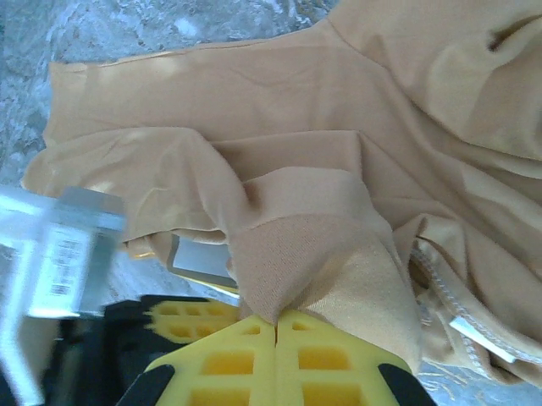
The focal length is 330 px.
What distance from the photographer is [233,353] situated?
72 millimetres

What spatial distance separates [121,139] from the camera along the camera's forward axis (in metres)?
0.30

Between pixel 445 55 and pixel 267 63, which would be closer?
pixel 445 55

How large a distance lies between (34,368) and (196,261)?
0.14 meters

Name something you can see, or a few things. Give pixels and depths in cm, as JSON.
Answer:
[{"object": "white label", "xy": [472, 331], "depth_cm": 14.6}]

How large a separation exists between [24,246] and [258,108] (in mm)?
172

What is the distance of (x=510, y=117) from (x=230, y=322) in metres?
0.17

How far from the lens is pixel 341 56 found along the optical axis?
0.682ft

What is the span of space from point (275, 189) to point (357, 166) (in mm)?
82

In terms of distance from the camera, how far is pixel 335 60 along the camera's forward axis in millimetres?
210

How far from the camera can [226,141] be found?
25.2 centimetres

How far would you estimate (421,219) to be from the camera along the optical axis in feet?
0.52

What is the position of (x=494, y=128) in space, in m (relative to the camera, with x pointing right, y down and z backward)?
(0.108, -0.036, -0.159)

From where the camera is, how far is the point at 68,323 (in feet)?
0.49

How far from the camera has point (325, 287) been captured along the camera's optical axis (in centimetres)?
9.7

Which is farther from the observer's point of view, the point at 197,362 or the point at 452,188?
the point at 452,188

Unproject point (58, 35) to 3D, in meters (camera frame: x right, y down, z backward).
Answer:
(-0.275, -0.216, -0.421)
